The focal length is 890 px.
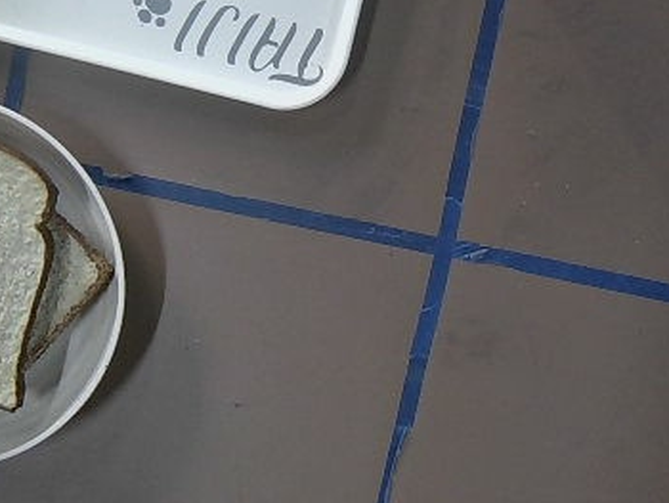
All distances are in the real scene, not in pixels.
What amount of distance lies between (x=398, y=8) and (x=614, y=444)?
264mm

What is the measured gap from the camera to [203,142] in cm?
48.2

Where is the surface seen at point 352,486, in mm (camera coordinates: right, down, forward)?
(10, 131, 493)

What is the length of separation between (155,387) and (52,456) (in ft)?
0.234

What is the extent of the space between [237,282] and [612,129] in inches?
8.57

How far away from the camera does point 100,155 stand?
486 mm

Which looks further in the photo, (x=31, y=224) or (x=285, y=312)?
(x=285, y=312)

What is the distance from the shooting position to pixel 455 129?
47.6 cm

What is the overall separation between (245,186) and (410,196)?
0.089 m

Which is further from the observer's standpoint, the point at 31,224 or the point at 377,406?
the point at 377,406

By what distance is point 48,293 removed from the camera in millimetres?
469

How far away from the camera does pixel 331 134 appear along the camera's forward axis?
0.479 m

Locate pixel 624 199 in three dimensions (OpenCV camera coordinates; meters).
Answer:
(0.155, -0.028, 0.475)

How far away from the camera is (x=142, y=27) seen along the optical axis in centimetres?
47.7

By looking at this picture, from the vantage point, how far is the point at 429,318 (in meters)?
0.485

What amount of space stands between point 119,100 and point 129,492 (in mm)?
217

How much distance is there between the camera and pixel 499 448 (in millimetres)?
488

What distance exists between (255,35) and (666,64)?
0.218 metres

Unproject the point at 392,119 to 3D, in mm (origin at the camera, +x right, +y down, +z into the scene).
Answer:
(31, -71, 477)

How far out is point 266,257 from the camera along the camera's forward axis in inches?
19.12
